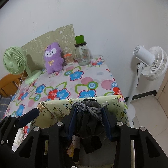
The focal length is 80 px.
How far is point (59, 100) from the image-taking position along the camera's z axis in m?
0.17

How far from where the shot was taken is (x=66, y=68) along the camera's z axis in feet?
1.71

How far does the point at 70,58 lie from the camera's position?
53.0cm

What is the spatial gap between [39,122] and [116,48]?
2.170 ft

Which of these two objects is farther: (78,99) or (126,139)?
(78,99)

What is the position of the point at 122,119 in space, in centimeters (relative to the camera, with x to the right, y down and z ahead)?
(6.5, 6.1, 11.5)

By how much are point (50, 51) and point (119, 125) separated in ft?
1.85

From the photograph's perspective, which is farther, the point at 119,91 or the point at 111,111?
the point at 119,91

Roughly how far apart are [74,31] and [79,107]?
1.817ft

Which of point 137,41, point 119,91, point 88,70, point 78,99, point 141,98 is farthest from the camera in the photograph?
point 141,98

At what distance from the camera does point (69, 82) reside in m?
0.39

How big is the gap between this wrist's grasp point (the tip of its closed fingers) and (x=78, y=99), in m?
0.04

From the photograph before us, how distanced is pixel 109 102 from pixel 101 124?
0.224 ft

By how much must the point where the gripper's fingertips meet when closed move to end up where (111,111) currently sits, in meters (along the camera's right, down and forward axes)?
(0.054, 0.019, 0.044)

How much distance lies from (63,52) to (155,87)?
133.3 centimetres

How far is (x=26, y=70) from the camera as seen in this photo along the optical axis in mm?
510

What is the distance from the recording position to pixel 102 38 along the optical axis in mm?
510

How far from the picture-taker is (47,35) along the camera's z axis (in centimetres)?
47.6

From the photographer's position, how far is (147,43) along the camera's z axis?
0.48m

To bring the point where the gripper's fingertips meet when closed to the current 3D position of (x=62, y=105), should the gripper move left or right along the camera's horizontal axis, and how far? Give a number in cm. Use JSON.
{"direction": "left", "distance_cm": 5.9}

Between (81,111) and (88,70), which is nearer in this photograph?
(81,111)

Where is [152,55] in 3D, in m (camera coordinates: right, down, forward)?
(0.478, -0.213, 0.382)

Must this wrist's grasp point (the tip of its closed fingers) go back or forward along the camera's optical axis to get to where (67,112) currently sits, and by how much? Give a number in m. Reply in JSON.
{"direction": "forward", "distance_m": 0.058}

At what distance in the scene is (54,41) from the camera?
1.683 feet

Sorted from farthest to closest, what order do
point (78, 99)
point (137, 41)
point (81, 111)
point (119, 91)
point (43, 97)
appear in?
point (137, 41) > point (43, 97) > point (119, 91) > point (78, 99) > point (81, 111)

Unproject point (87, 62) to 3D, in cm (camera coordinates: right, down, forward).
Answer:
(1.8, -13.1, 47.9)

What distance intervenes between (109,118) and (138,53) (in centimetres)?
52.8
